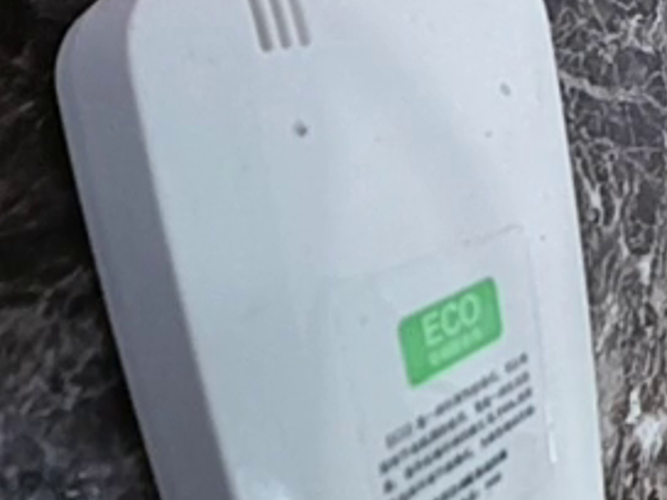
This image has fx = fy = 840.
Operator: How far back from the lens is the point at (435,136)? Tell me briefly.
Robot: Somewhere near 7.9 cm.
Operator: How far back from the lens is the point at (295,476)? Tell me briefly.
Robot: Somewhere near 6.9 cm.
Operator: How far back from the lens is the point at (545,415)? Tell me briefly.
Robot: Somewhere near 9.1 cm.
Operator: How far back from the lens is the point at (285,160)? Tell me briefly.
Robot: Somewhere near 6.8 cm.
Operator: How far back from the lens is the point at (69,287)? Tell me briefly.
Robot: Somewhere near 7.4 cm.
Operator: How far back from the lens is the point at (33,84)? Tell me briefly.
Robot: Somewhere near 7.1 cm.
